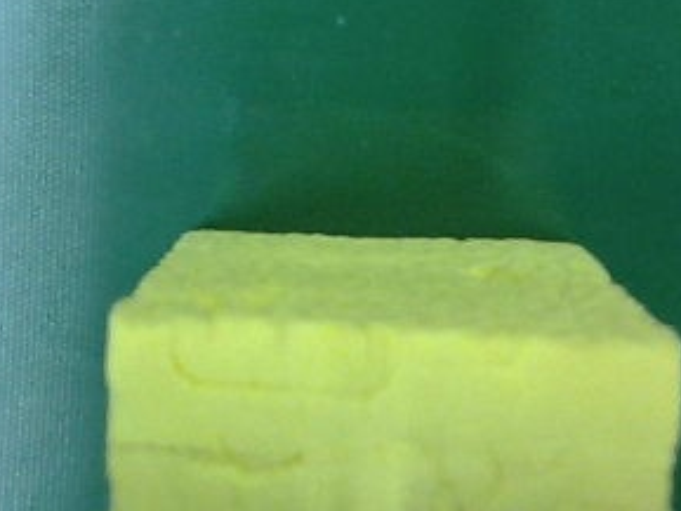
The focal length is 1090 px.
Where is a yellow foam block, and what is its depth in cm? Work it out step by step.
Location: (394, 448)
Opposite edges: (109, 466), (670, 466)
Apparent size = 670 − 109 = 561 px
True size ≈ 5.9 cm
Distance from the camera = focal length × true size ÷ apparent size = 1090 × 5.9 ÷ 561 = 11.5 cm
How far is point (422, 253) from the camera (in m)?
0.15
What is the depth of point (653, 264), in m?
0.16
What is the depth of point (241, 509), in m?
0.12
